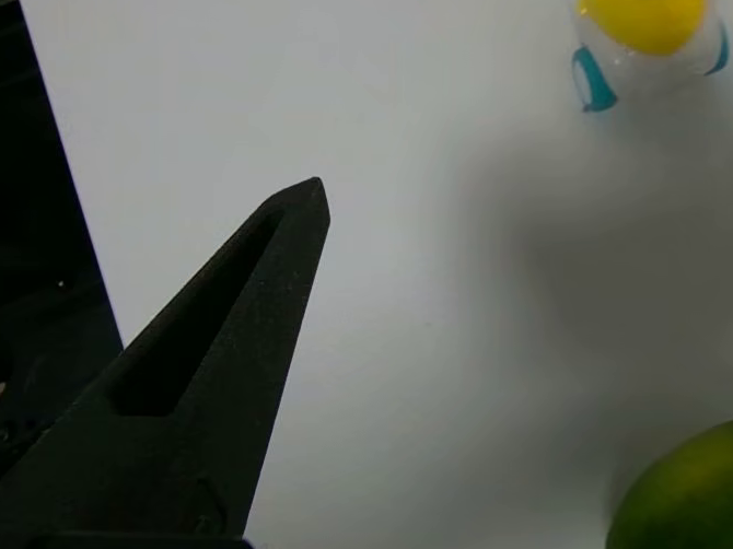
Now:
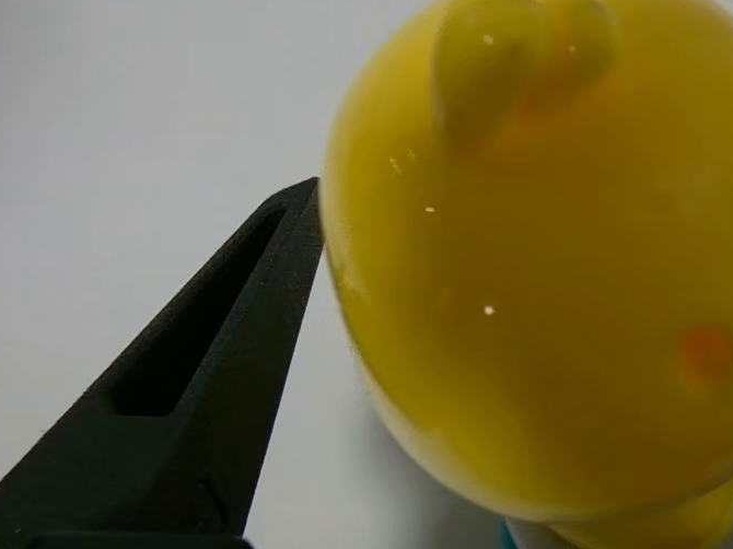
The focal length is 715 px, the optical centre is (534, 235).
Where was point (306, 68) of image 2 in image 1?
out of view
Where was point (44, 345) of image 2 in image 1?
out of view
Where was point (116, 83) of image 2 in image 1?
out of view
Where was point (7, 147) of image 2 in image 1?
out of view
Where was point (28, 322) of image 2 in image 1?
out of view
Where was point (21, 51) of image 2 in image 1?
out of view
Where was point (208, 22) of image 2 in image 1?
out of view
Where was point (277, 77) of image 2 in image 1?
out of view
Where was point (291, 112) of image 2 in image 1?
out of view
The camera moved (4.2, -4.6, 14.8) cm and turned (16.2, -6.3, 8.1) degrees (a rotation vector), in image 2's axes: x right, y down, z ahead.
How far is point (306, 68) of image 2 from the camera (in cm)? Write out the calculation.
In image 1: out of view, so can't triangulate
Depth by eye ≈ 22.4 cm
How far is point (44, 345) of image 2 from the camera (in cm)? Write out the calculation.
In image 1: out of view, so can't triangulate
Depth by eye ≈ 18.6 cm
